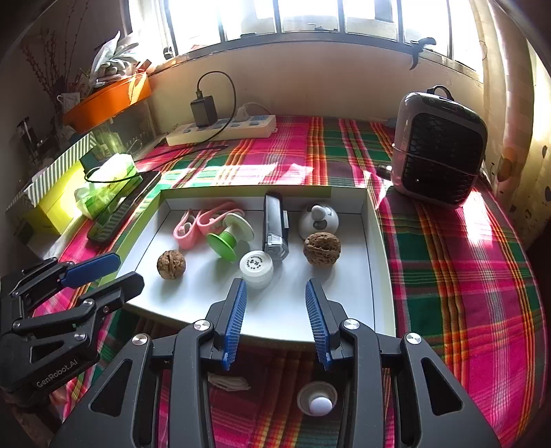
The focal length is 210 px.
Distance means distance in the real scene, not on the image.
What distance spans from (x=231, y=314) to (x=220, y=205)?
16.8 centimetres

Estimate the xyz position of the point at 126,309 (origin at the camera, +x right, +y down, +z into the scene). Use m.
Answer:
(-0.142, 0.076, 0.158)

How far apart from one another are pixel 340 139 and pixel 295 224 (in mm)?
237

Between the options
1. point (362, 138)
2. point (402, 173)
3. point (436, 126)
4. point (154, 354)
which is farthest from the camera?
point (362, 138)

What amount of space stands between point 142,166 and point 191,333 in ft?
1.443

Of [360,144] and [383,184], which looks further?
[360,144]

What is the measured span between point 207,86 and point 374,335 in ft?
1.901

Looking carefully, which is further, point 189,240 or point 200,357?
point 189,240

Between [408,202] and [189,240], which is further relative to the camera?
[408,202]

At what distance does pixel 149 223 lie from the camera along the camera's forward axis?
0.218m

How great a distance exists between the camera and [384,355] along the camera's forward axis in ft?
0.209

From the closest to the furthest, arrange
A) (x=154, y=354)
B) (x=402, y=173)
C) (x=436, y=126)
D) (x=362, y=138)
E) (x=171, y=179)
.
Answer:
(x=154, y=354)
(x=436, y=126)
(x=402, y=173)
(x=171, y=179)
(x=362, y=138)

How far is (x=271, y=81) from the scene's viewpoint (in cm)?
40.5

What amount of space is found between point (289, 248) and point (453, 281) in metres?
0.171

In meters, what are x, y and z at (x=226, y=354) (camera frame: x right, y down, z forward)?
(-0.018, 0.046, 0.069)

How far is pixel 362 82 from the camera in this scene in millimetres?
358

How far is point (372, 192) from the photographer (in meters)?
0.244

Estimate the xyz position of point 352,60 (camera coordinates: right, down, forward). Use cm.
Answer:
(17.0, -37.0, 32.7)

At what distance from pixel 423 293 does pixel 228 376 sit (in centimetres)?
17.3

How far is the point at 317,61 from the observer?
0.349 meters

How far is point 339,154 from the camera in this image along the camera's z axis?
1.028 feet

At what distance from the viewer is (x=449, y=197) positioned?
0.189 metres

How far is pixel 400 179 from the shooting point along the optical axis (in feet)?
0.708
